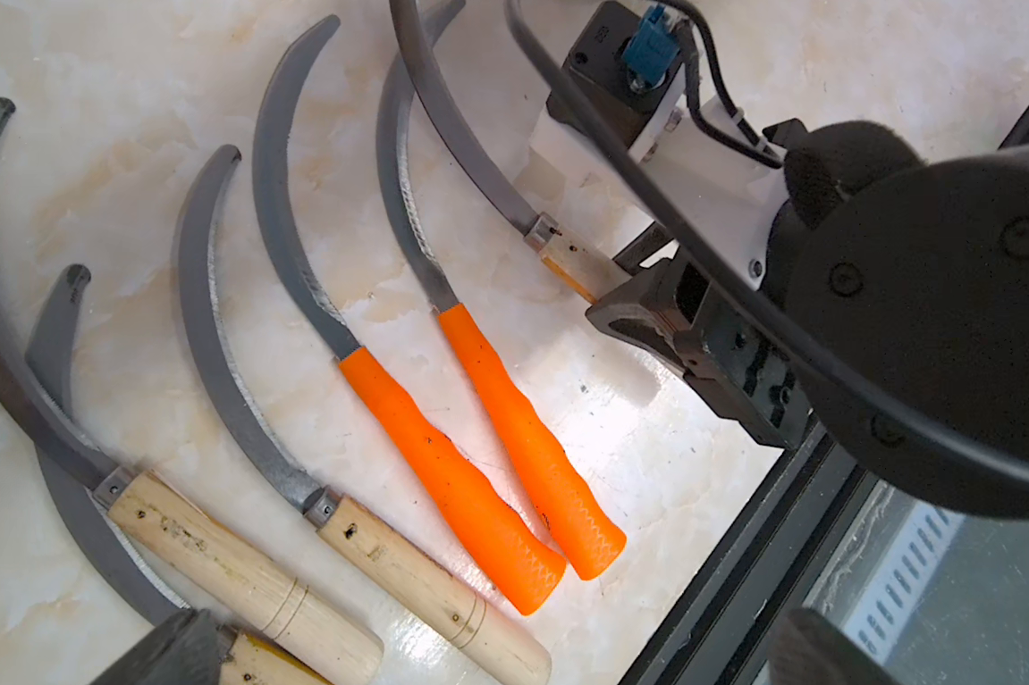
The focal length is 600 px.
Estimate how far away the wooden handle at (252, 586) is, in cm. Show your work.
Real size ~ 12.4 cm
Edge pixels: (123, 492), (373, 674)
Size in pixels = sqrt((373 - 123)**2 + (674 - 492)**2) = 309 px
Depth = focal length * real size / size in pixels = 600 * 12.4 / 309 = 24.1 cm
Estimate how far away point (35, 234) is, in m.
0.26
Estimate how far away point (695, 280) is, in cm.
21.5
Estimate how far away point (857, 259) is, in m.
0.11
